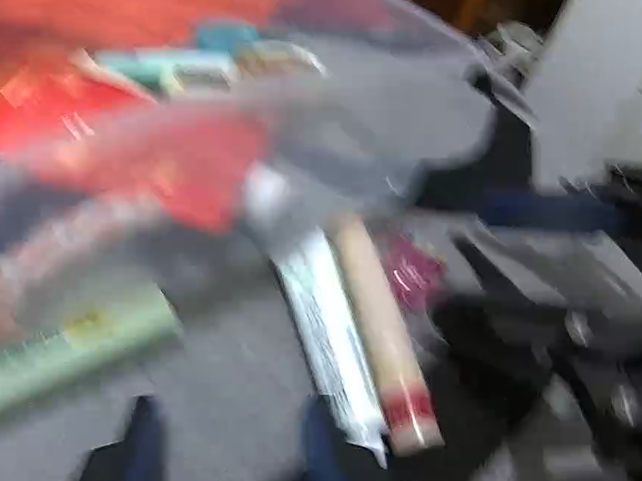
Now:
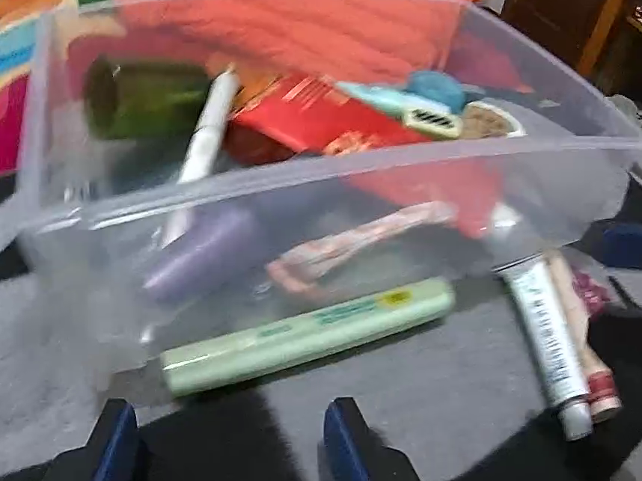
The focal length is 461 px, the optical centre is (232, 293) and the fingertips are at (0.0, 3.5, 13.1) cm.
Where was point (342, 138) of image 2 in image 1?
[57, 126]
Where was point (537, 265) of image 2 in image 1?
[320, 244]
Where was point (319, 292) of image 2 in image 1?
[10, 325]
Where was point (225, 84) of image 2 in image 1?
out of view
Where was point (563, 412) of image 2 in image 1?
[346, 449]
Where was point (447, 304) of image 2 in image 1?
[169, 322]
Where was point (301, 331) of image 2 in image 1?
out of view
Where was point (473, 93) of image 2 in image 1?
[274, 33]
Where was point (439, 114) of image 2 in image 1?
[212, 68]
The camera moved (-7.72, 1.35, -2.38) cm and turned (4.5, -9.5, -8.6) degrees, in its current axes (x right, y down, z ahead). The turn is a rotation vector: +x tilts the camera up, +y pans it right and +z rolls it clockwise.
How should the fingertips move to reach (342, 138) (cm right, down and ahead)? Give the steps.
Match in image 1: (57, 126)
Lens distortion: too large to triangulate
Estimated depth ≈ 19.6 cm
Right of the camera ≈ 5.0 cm
Down from the camera ≈ -7.0 cm
From the fingertips = (right, down, depth) - fingertips = (5.0, -7.0, 19.6) - (0.0, 3.5, 13.1) = (5.0, -10.5, 6.5) cm
If I closed now, would that point be between the fingertips? no
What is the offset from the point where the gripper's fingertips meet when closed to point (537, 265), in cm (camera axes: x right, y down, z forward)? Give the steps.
Match in image 1: (320, 244)
Lens distortion: too large to triangulate
Estimated depth ≈ 16.7 cm
Right of the camera ≈ 13.2 cm
Down from the camera ≈ -1.2 cm
From the fingertips = (right, down, depth) - fingertips = (13.2, -1.2, 16.7) - (0.0, 3.5, 13.1) = (13.2, -4.7, 3.6) cm
If I closed now, would that point be between the fingertips? no
